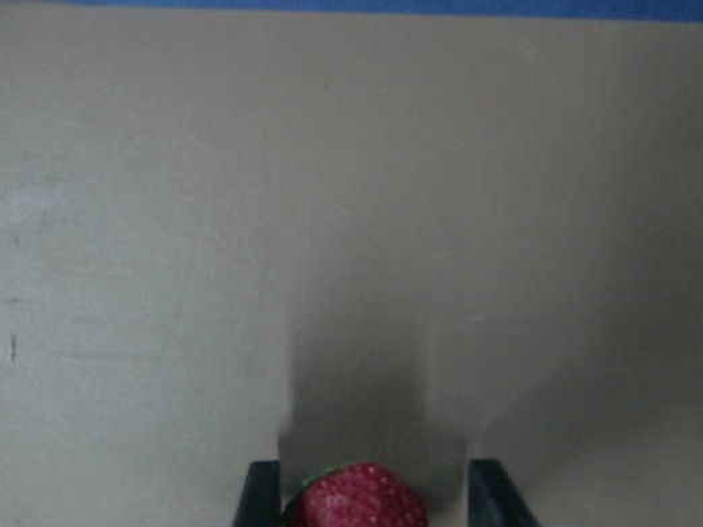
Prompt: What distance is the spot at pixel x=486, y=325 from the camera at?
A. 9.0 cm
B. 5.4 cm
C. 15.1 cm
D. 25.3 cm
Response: C

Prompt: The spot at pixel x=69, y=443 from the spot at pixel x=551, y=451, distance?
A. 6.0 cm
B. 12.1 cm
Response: B

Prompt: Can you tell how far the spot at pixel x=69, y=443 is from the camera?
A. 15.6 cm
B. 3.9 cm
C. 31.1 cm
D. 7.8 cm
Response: A

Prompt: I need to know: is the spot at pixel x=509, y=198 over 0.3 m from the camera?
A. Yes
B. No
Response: B

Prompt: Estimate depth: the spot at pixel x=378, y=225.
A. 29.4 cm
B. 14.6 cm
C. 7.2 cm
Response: B

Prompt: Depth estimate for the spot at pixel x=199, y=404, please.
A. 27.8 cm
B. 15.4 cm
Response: B

